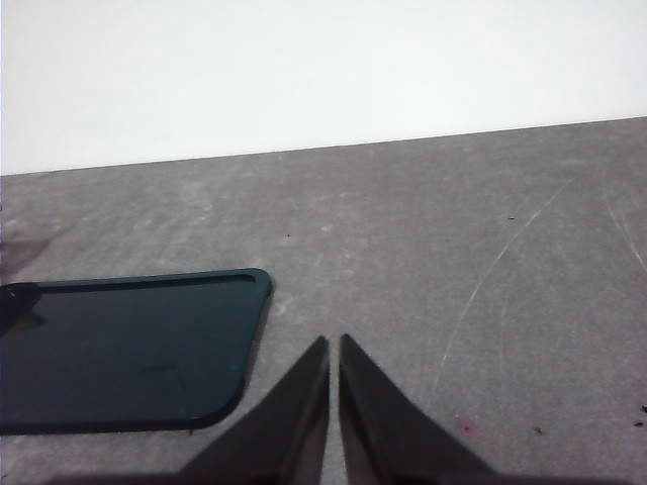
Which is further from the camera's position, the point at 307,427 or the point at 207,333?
the point at 207,333

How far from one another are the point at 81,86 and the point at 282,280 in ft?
1.668

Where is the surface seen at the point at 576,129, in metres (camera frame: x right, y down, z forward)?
(0.355, -0.162, 0.664)

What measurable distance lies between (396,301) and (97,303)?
25.6 centimetres

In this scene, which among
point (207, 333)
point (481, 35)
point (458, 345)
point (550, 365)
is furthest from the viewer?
point (481, 35)

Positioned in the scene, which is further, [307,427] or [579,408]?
[579,408]

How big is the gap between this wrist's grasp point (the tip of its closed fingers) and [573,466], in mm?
177

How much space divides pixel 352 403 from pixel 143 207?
552mm

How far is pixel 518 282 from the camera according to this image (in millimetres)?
363

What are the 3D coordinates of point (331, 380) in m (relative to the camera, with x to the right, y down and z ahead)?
(0.000, 0.090, 0.293)

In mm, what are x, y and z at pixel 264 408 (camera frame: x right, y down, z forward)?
(-12, 31, 85)

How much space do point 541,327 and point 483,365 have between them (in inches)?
2.23

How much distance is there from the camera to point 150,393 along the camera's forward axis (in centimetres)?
29.5

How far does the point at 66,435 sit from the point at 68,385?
0.142ft

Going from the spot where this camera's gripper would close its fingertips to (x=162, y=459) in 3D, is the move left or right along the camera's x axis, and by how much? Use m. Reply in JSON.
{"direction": "left", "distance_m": 0.095}

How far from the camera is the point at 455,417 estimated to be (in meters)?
0.258

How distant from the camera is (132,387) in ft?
0.991

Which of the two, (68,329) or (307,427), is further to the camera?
(68,329)

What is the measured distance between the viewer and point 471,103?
670 millimetres

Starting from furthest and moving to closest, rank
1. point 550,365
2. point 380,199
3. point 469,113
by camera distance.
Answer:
1. point 469,113
2. point 380,199
3. point 550,365

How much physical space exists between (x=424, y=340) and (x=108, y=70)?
24.19 inches

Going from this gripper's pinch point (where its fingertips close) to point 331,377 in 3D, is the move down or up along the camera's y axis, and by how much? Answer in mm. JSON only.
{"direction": "down", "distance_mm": 59}

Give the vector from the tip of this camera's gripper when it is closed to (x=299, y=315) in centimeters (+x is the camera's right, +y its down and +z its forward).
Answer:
(-2.6, 2.9, 23.2)

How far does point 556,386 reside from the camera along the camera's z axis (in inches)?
10.64

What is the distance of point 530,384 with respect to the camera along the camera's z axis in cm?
27.3

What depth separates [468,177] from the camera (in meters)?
0.556

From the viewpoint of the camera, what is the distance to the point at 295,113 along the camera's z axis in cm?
68.8
